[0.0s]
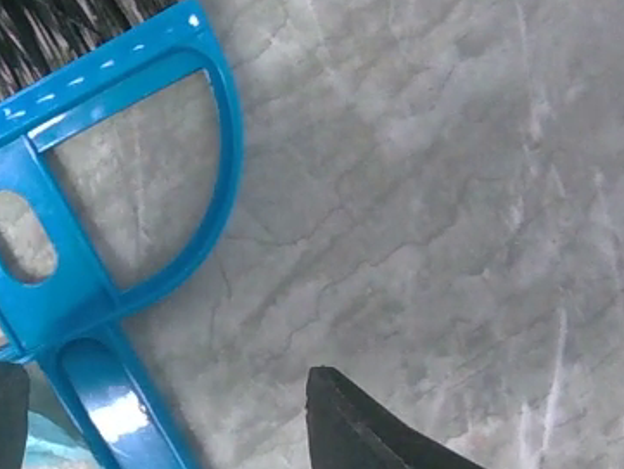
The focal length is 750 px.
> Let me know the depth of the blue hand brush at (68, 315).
~15.2 cm.
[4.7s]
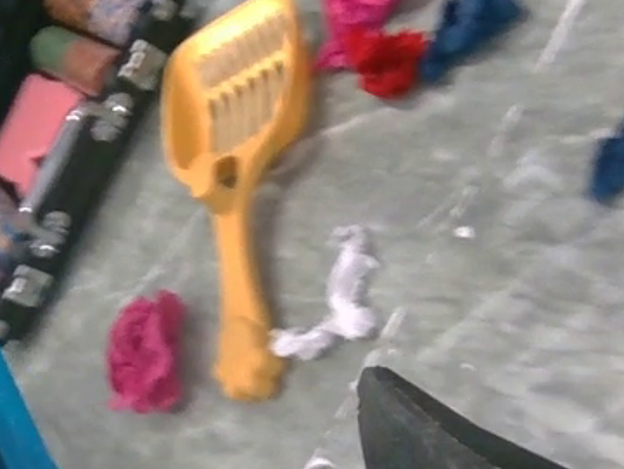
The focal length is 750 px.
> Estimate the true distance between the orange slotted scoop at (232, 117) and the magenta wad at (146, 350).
~16.1 cm.
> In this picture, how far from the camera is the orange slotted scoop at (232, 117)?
~48.0 cm.
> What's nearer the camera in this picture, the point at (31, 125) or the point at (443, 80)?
The point at (443, 80).
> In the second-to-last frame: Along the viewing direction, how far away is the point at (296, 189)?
~15.4 cm.
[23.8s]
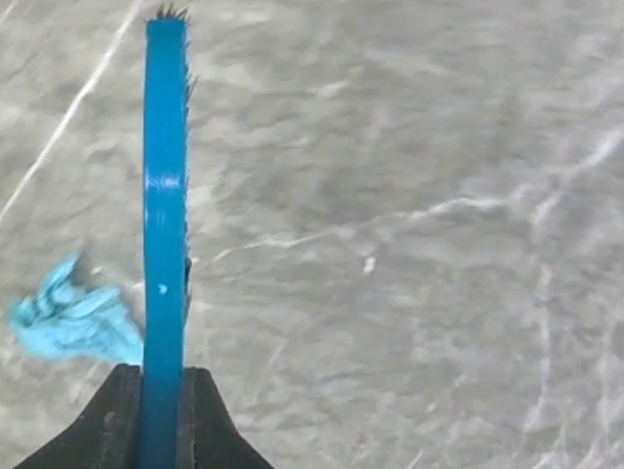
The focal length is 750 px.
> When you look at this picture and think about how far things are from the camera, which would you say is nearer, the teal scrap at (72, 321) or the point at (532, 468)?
The teal scrap at (72, 321).
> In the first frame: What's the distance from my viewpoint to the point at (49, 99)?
~13.9 cm.
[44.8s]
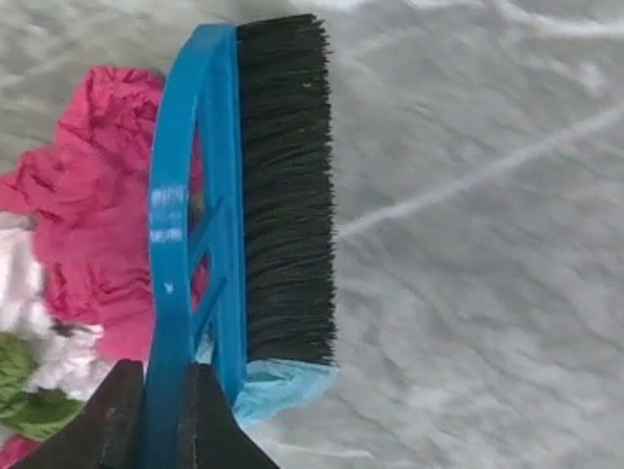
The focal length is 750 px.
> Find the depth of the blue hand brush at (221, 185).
~16.2 cm.
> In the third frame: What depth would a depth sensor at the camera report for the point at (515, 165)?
~38.5 cm.
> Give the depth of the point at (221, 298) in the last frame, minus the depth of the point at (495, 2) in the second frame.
-19.9 cm.
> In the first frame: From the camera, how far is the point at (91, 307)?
~15.2 cm.
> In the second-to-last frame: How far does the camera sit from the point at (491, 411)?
~39.3 cm.
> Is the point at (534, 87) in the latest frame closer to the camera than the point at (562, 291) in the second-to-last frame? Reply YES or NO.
YES.
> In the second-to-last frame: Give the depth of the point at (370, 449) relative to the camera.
~37.7 cm.
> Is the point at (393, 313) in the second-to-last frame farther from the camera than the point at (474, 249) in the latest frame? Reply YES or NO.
YES.
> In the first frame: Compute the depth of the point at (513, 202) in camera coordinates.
~15.8 cm.
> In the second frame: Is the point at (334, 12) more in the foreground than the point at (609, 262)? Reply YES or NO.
NO.
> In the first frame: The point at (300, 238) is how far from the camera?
~15.6 cm.
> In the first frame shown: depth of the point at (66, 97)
~13.9 cm.
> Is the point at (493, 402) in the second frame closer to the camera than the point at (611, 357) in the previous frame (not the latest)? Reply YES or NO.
YES.
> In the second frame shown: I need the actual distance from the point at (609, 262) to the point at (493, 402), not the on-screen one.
~6.9 cm.
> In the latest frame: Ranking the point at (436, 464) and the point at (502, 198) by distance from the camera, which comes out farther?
The point at (436, 464).
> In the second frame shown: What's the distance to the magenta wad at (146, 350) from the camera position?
~41.1 cm.
